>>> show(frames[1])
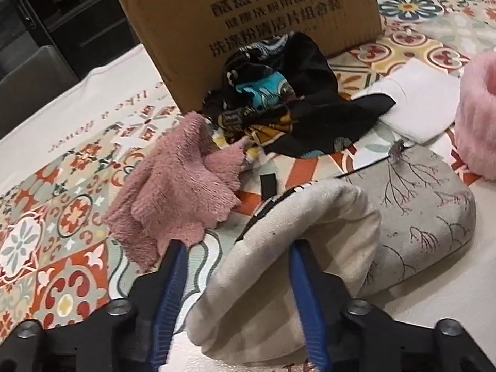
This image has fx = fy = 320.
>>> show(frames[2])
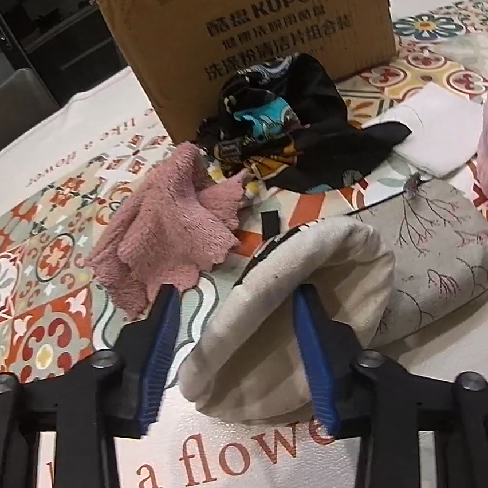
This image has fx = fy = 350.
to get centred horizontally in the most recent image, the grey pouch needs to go left.
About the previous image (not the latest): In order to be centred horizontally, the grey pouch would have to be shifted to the left.
